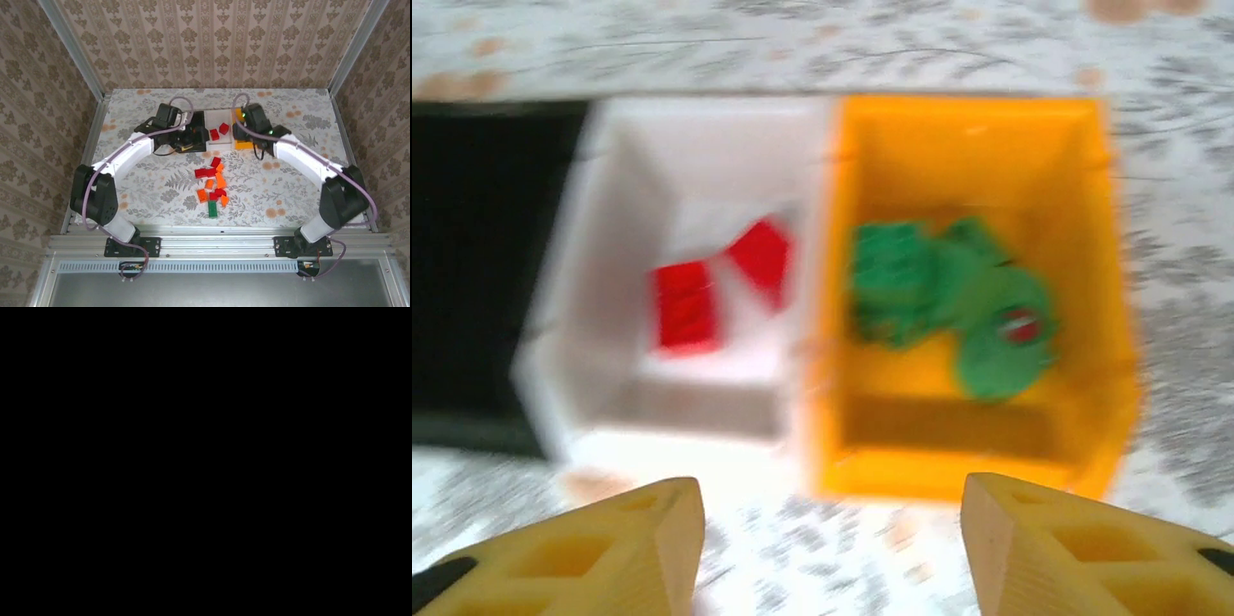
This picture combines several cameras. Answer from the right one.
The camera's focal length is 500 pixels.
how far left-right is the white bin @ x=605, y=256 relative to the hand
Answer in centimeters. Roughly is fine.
left by 11
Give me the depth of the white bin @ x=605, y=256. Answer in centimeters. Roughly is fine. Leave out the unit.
24
